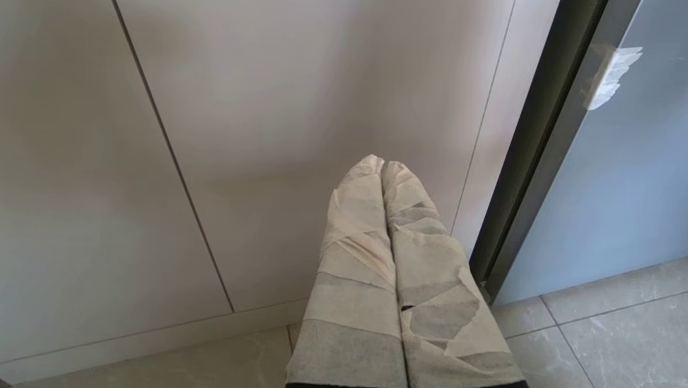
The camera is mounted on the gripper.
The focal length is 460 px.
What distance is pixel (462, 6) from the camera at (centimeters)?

54.8 cm

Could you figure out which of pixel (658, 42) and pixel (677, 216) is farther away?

pixel (677, 216)

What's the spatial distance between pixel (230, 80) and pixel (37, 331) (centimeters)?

60.8 cm

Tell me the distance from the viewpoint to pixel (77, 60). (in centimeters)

47.1 cm

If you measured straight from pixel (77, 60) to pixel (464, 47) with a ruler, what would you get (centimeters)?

44.5 cm

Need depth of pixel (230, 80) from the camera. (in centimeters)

53.6 cm

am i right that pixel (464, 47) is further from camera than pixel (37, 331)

no

